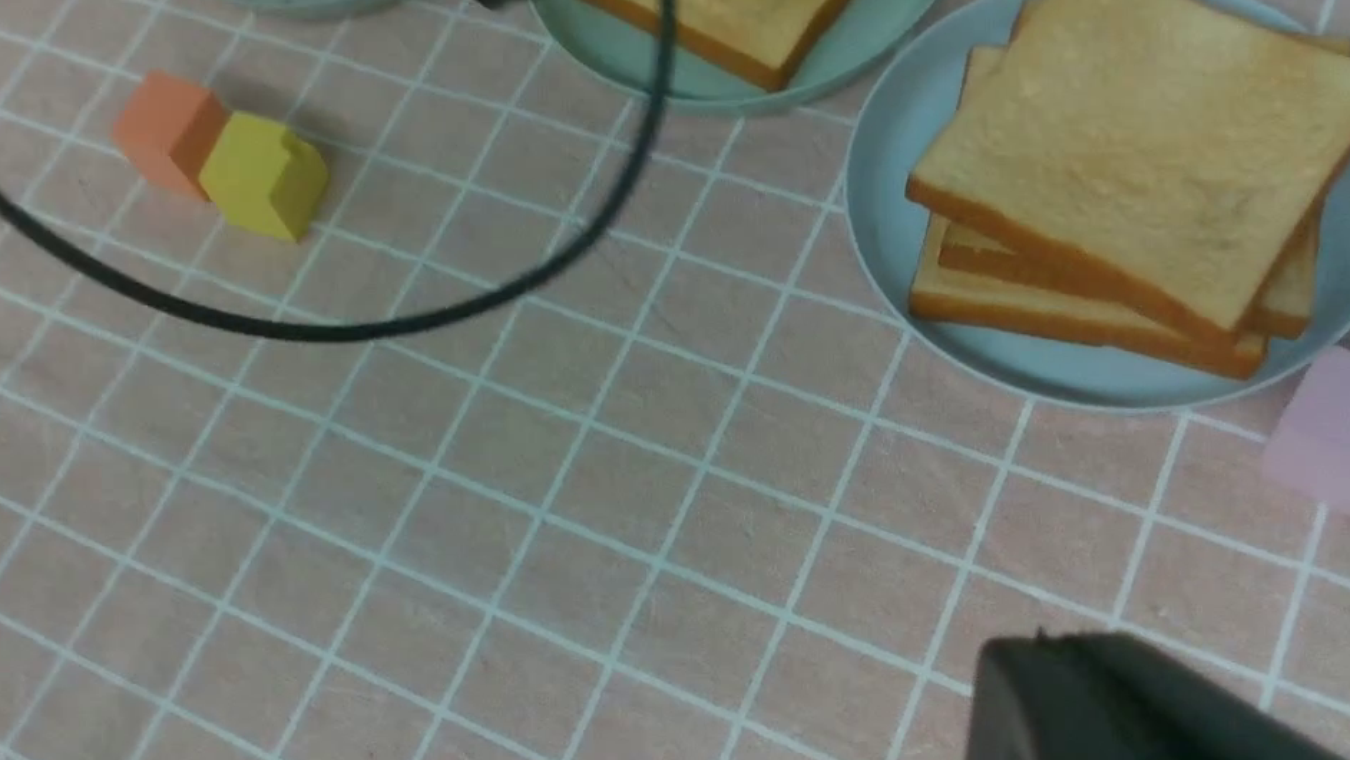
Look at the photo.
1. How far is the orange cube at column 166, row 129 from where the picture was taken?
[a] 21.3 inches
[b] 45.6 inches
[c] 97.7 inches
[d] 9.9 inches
a
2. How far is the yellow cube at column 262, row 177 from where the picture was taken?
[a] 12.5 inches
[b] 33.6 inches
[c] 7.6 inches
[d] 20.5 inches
d
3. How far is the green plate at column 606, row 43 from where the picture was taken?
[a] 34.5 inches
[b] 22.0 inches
b
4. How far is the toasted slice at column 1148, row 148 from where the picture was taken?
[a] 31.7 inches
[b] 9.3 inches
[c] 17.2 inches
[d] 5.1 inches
c
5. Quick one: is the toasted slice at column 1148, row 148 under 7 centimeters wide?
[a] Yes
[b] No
b
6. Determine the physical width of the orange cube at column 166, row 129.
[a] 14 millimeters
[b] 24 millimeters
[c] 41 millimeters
c
